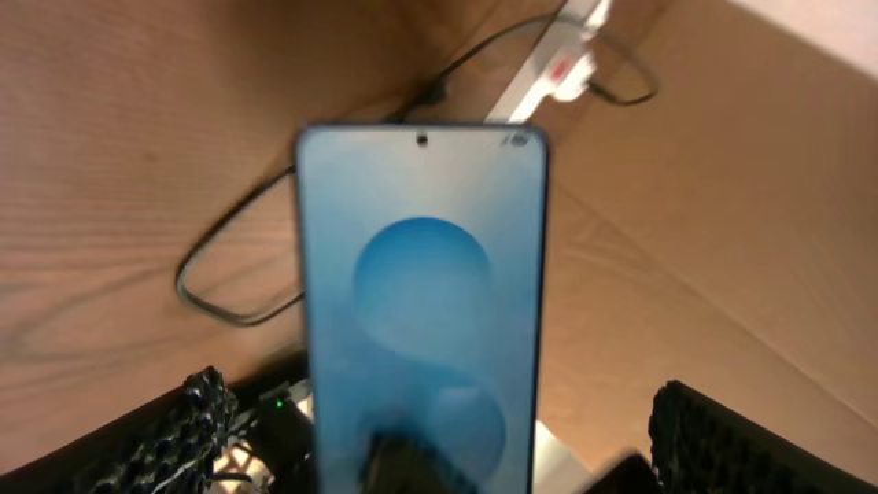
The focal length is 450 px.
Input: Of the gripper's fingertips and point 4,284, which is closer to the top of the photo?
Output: point 4,284
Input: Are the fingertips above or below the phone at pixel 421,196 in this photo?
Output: below
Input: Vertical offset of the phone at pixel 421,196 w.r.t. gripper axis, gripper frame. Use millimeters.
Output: up: 30
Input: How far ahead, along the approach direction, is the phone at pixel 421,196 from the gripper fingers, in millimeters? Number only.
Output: 47
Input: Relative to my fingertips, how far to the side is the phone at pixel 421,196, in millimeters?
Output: left: 5
